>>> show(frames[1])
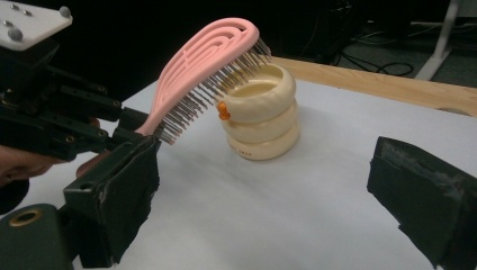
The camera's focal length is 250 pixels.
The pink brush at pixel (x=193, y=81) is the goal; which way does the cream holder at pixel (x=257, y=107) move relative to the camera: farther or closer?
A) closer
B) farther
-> A
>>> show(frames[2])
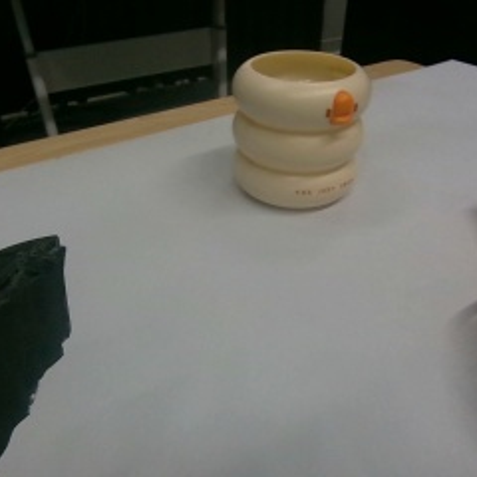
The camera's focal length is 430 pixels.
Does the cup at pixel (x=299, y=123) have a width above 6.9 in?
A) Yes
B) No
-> B
